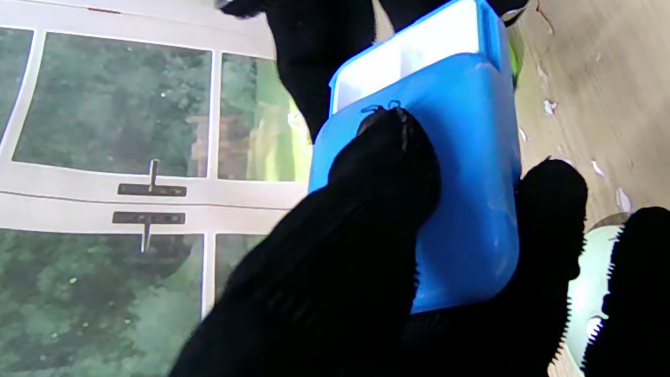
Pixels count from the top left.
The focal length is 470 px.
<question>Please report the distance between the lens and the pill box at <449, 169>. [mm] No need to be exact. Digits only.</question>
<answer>111</answer>
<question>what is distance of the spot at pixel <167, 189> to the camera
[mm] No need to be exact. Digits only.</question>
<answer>667</answer>
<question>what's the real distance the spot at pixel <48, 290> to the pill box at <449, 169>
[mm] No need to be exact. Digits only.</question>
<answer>575</answer>
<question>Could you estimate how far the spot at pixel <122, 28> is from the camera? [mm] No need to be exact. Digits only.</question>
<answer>774</answer>
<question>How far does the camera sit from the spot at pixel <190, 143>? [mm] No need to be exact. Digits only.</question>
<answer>715</answer>
